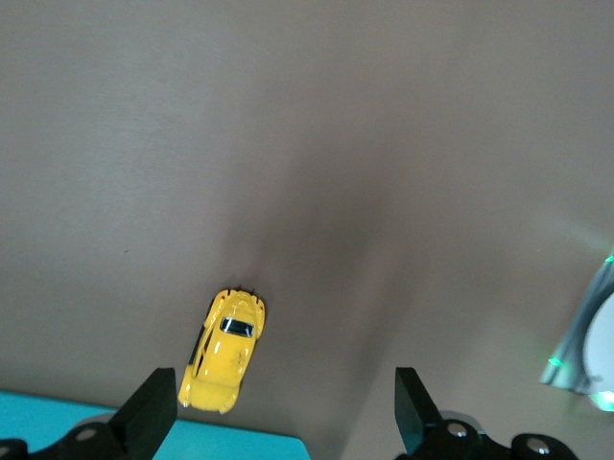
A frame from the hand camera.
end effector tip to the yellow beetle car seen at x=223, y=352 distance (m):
0.14
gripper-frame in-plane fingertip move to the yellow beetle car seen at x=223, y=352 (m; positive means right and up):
[-0.06, -0.04]
